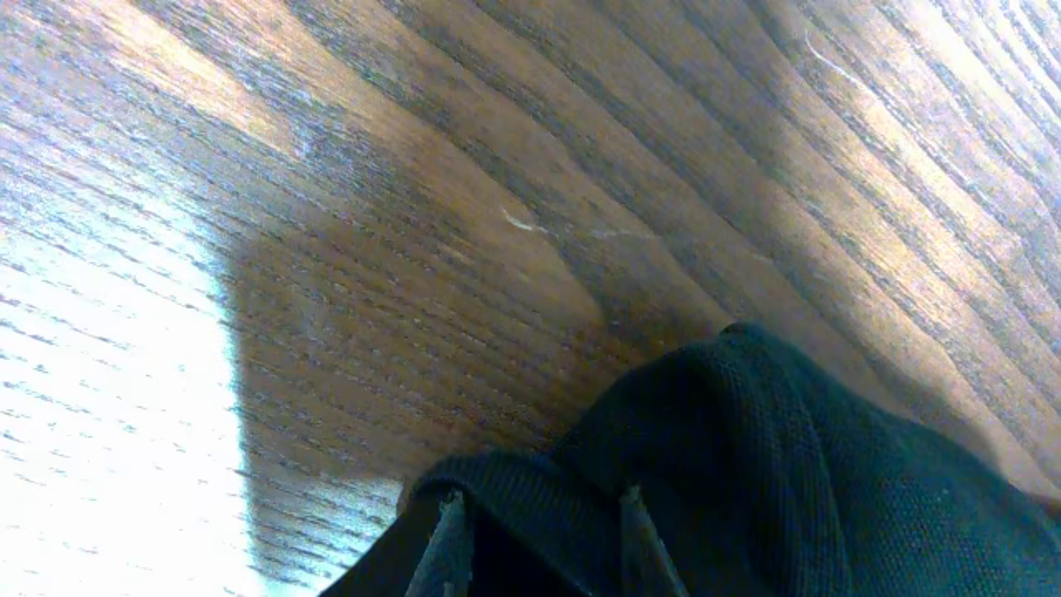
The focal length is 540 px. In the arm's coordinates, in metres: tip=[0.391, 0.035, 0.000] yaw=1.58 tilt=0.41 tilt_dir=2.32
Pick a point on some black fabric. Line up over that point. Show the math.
Black fabric: at (786, 496)
Going straight down, the gripper lands at: (528, 489)
Offset right in the picture ≈ 0.046 m
Offset up in the picture ≈ -0.002 m
Picture right, in the arm's axes = (cos(yaw), sin(yaw)) = (cos(1.58), sin(1.58)) = (-0.009, 1.000)
Picture up, in the arm's axes = (-sin(yaw), cos(yaw)) = (-1.000, -0.009)
Move = offset right × picture right + offset up × picture up = 0.046 × (-0.009, 1.000) + (-0.002) × (-1.000, -0.009) = (0.002, 0.046) m
New position = tip + move = (0.391, 0.035) + (0.002, 0.046) = (0.393, 0.081) m
Distance to move = √(0.002² + 0.046²) = 0.046 m
Lined up before moving (within 0.02 m)? 0.046 ≥ 0.02, so no
